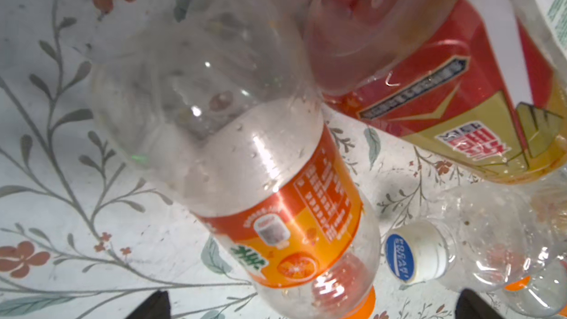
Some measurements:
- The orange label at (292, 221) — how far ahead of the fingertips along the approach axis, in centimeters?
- 1.5 cm
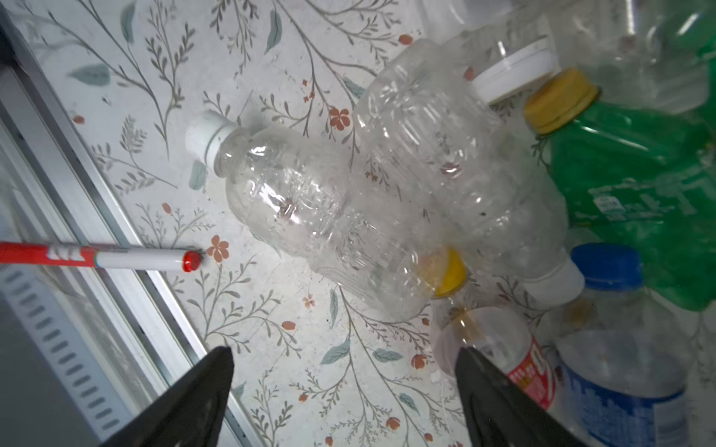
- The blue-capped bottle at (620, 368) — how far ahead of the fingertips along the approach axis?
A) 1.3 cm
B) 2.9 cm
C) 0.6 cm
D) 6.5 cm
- B
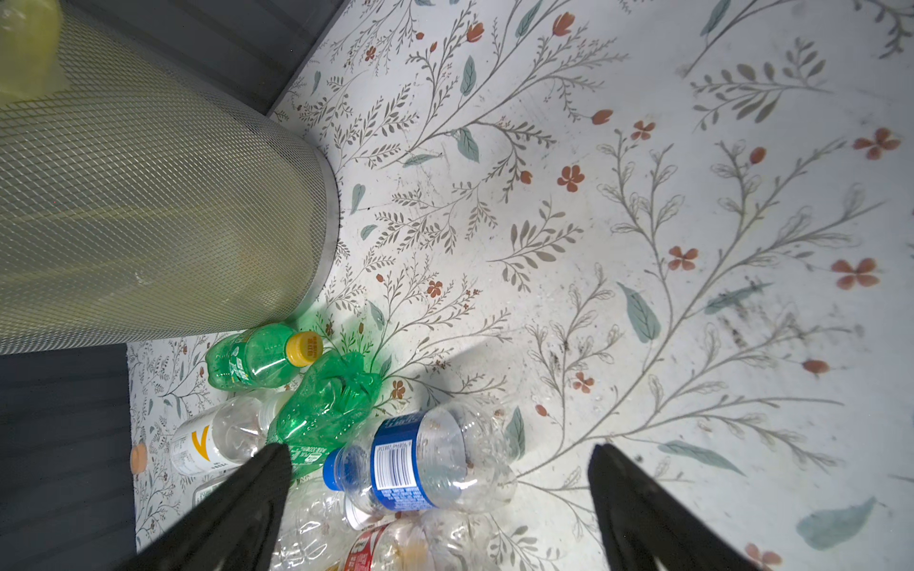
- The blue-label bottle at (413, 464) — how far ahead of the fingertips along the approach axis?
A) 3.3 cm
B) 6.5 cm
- B
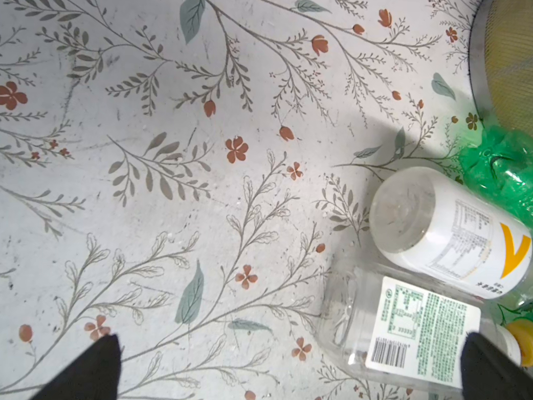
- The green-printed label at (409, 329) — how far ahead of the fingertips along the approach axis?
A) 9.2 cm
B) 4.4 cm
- A
